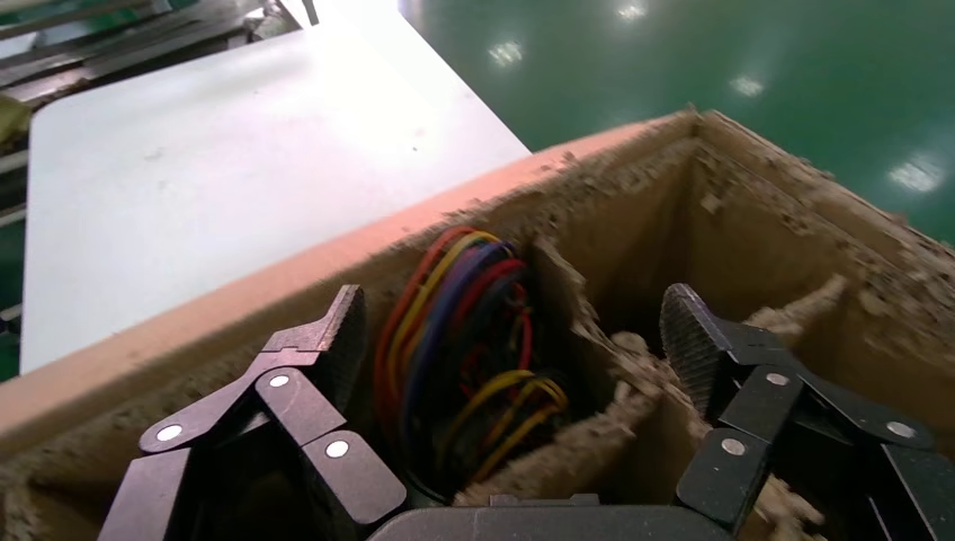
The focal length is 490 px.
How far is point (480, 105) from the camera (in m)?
0.680
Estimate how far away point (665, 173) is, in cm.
22.6
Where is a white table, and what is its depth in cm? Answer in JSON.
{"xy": [225, 169], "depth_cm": 62.7}
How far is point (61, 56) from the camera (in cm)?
135.4
